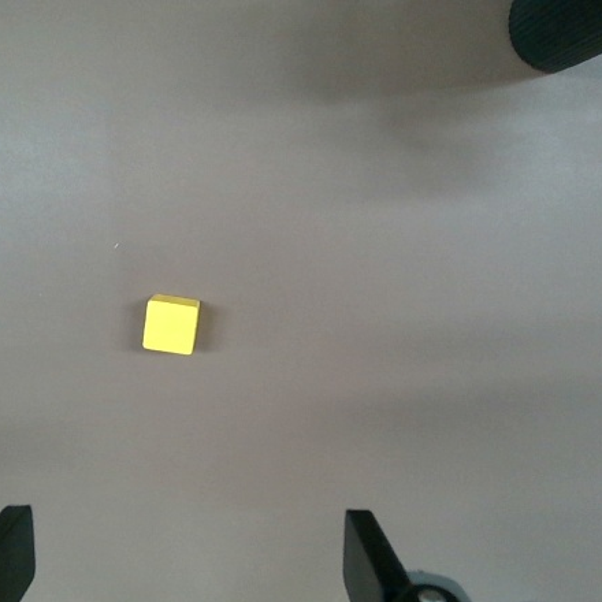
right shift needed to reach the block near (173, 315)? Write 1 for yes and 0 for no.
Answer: 0
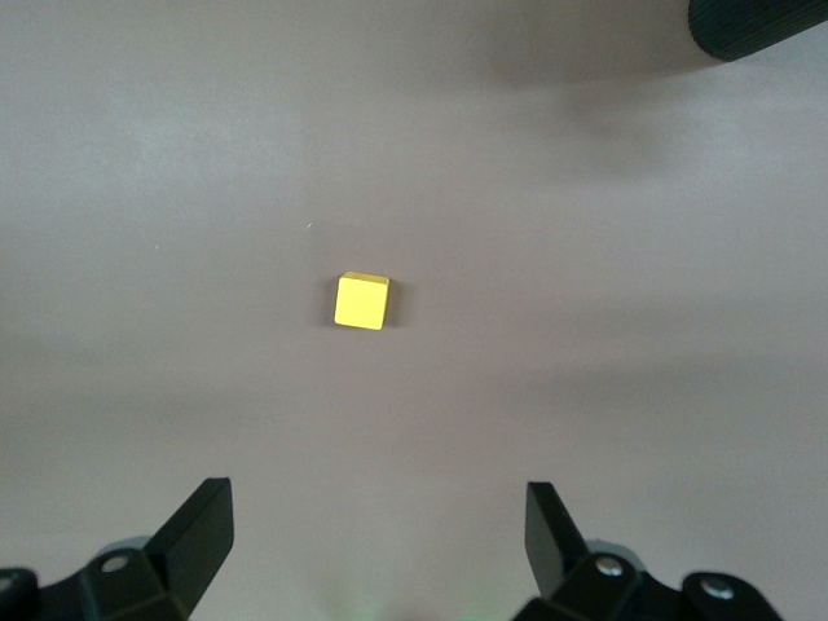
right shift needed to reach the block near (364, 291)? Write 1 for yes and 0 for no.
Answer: 0
